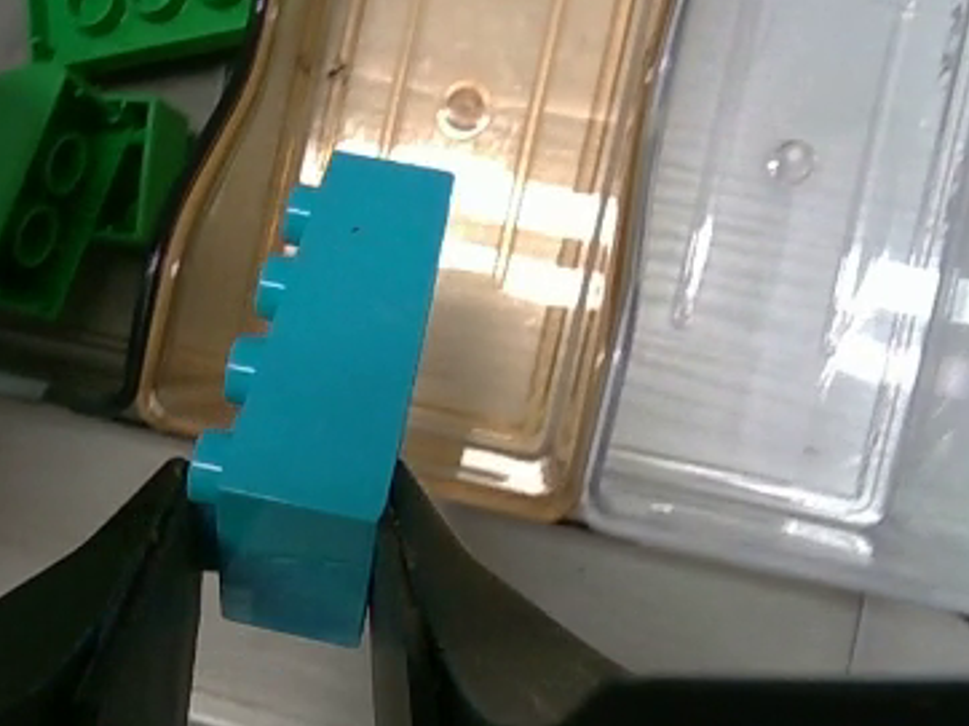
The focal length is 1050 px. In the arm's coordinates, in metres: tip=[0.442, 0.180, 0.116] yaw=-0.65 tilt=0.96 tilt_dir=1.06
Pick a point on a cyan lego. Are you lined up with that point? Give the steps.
Cyan lego: pixel (319, 381)
Going straight down, the gripper lands at: (288, 485)
Gap right in the picture ≈ 0.008 m
Gap up in the picture ≈ 0.014 m
Picture right, in the arm's axes = (cos(yaw), sin(yaw)) = (cos(-0.65), sin(-0.65)) = (0.796, -0.605)
Picture up, in the arm's axes = (-sin(yaw), cos(yaw)) = (0.605, 0.796)
Move = gap right × picture right + gap up × picture up = 0.008 × (0.796, -0.605) + 0.014 × (0.605, 0.796) = (0.015, 0.006) m
Target = tip + move = (0.442, 0.180) + (0.015, 0.006) = (0.457, 0.186) m
Length of the move = √(0.015² + 0.006²) = 0.016 m
Lined up (within 0.02 m)? 0.016 < 0.02, so yes
